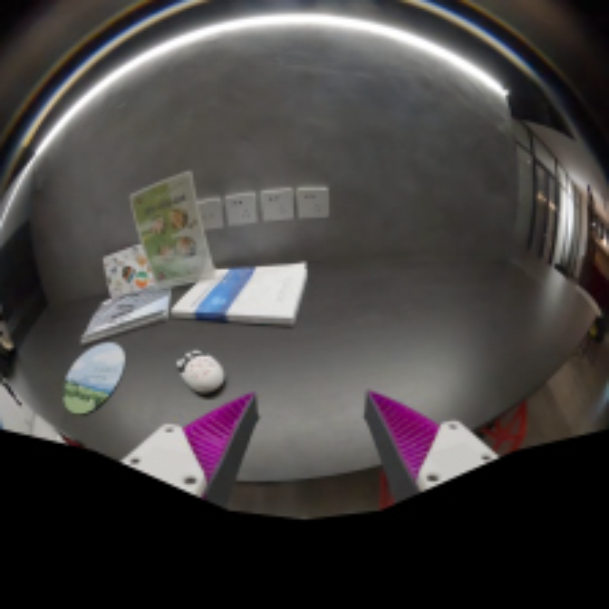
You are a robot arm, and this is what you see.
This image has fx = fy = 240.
- Please tell me the depth of the point at (368, 265) as seen from the camera. I need it in centimetres. Format: JSON
- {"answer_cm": 71.5}
- What distance separates the point at (360, 485) from the camera (centimetres)? Format: JSON
- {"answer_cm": 86.3}
- What's the range from the camera to the dark grey table @ (354, 327) (centimetres)? Format: JSON
- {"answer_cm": 46.0}
